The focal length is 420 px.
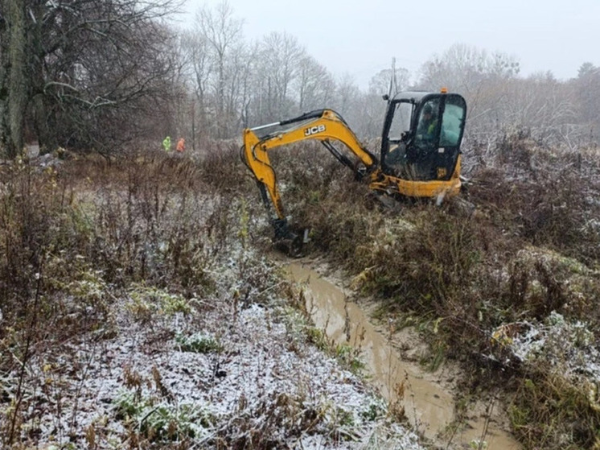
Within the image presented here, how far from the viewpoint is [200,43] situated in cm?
5172

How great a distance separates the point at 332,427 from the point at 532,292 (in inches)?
129

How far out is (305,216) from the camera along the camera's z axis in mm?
8836

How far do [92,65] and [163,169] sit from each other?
6.21 meters

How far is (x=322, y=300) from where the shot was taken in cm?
699

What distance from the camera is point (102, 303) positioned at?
388cm

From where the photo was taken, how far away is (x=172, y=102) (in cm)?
1405

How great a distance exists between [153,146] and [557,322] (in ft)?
48.5

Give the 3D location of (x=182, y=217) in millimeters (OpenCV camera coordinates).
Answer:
(-1806, -111, 6453)

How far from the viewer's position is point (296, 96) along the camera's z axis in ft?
195

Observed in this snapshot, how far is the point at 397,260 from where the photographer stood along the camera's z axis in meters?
6.50

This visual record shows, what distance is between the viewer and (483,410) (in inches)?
172

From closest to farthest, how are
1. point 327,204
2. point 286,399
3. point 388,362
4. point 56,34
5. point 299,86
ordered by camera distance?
point 286,399, point 388,362, point 327,204, point 56,34, point 299,86

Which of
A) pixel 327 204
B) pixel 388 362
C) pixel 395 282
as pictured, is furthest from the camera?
pixel 327 204

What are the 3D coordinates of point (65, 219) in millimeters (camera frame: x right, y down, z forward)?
(-2940, -71, 5281)

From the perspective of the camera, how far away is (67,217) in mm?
5328

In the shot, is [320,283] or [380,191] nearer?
[320,283]

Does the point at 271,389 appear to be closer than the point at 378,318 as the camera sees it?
Yes

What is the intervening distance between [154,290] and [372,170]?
605 centimetres

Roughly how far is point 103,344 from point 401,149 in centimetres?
674

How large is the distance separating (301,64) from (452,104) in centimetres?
5423

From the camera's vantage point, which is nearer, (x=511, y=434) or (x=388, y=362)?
(x=511, y=434)

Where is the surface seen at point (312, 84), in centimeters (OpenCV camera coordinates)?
(175, -1981, 5928)
